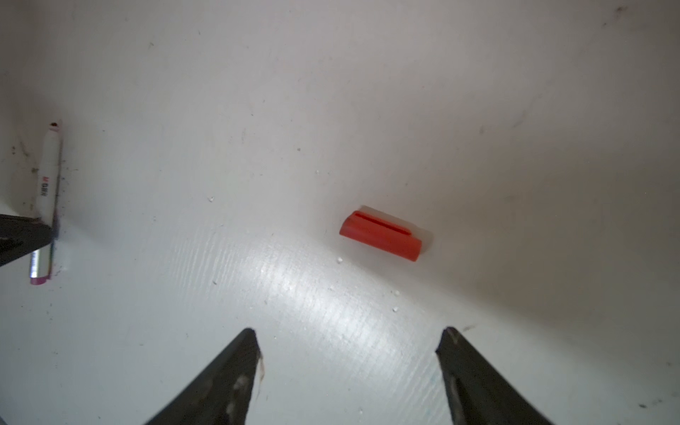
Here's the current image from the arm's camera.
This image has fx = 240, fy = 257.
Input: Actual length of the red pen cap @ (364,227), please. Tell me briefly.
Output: Maybe 41 millimetres.
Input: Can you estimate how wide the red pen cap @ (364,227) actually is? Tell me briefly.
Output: Just about 15 millimetres.
